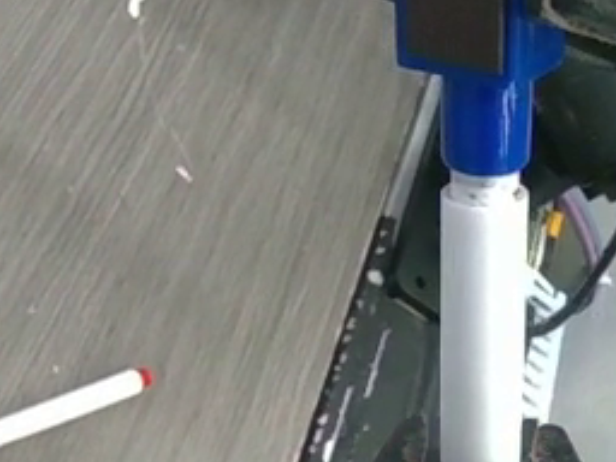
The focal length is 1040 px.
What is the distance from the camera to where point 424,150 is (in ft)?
1.866

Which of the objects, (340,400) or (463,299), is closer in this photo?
(463,299)

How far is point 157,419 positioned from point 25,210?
3.74 inches

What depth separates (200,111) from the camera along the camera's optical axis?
49.4 cm

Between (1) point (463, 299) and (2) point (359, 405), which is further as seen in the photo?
(2) point (359, 405)

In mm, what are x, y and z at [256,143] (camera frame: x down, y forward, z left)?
(-40, 505, 22)

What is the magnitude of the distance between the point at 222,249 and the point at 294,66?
11.9cm

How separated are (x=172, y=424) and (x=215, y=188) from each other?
11.3 centimetres

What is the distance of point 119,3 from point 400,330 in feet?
0.644

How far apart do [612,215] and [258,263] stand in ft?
0.904

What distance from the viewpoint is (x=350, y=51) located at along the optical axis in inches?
22.37

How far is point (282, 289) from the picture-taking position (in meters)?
0.478

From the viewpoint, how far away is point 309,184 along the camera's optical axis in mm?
513

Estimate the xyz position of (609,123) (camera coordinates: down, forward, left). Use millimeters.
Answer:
(-49, 465, -138)

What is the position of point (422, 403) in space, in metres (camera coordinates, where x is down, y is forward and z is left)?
(0.083, 0.494, -0.056)

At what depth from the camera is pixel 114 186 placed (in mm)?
452

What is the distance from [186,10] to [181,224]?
113 millimetres

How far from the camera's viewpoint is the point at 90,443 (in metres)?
0.399

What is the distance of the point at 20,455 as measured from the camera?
15.08 inches

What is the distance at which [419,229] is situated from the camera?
0.534m
